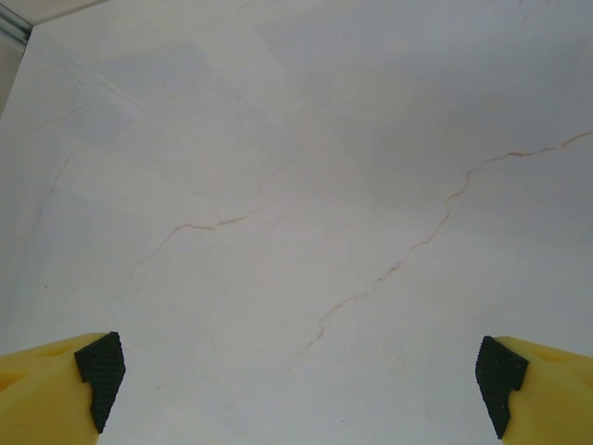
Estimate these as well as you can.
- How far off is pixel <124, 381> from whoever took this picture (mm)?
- around 300 millimetres
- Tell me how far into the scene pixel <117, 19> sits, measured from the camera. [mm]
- around 454 millimetres
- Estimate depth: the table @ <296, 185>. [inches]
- around 11 inches
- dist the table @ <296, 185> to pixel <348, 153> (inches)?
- around 2 inches
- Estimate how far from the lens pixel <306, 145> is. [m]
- around 0.28 metres
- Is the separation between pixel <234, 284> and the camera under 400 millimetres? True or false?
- true
